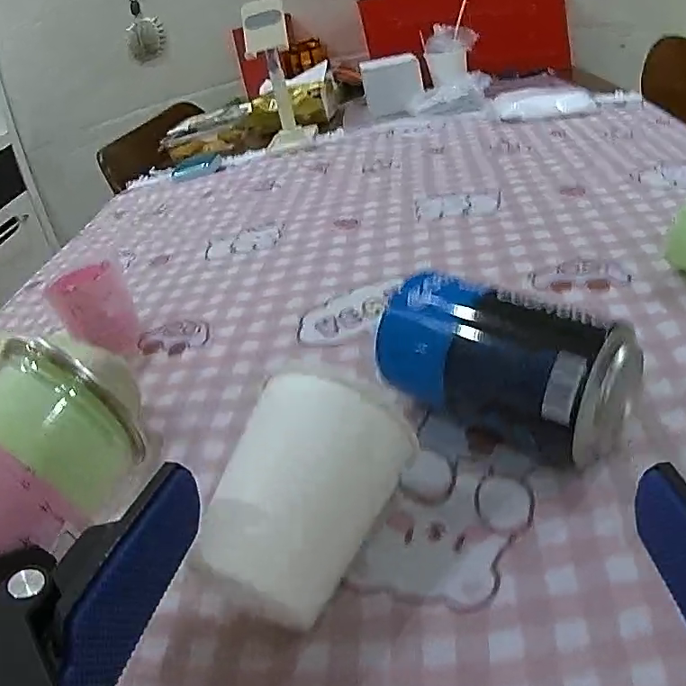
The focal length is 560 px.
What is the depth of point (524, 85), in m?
0.91
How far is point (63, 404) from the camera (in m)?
0.15
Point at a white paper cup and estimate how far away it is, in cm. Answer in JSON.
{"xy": [325, 448], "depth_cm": 19.4}
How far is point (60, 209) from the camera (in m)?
1.40
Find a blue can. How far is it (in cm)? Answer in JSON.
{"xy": [550, 379], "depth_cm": 21.0}
